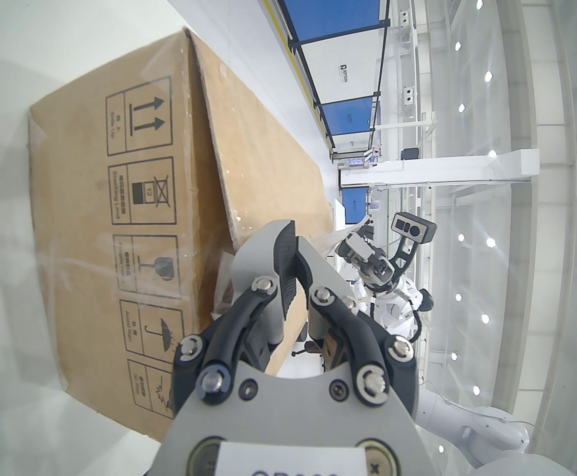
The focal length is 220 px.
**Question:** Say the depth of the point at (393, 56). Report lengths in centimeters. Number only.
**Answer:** 467.1

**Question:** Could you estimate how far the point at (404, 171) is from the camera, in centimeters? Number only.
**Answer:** 539.8

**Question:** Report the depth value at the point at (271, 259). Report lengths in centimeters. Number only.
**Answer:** 9.3

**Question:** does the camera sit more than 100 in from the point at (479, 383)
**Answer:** Yes

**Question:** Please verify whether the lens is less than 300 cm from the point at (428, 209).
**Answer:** No

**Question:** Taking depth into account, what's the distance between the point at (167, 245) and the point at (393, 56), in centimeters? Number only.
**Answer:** 661.8

